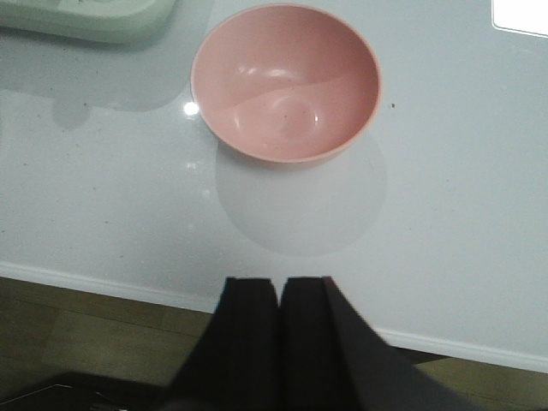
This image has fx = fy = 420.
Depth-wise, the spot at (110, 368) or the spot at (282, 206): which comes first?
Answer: The spot at (282, 206) is closer to the camera.
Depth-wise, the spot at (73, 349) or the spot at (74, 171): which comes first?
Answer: The spot at (74, 171) is closer to the camera.
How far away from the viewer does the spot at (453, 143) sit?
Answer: It's about 351 mm away.
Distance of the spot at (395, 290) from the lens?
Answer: It's 305 mm away.
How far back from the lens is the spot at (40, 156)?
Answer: 333 mm.
